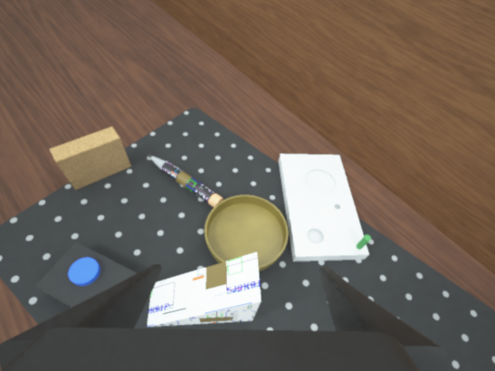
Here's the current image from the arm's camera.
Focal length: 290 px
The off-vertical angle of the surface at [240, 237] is 90 degrees.
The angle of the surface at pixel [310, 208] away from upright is 90 degrees.
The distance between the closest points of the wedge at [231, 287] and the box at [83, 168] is 16 cm.
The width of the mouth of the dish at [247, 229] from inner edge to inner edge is 9 cm.
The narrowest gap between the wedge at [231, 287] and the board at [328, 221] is 6 cm.
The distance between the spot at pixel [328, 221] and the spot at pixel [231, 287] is 16 cm.
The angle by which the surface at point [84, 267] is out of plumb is 90 degrees.
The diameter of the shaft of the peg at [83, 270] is 3 cm.
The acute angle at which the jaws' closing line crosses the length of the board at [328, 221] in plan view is 85 degrees.
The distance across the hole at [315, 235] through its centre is 2 cm.
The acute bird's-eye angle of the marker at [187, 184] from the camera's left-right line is 36 degrees.
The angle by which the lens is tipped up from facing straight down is 37 degrees.
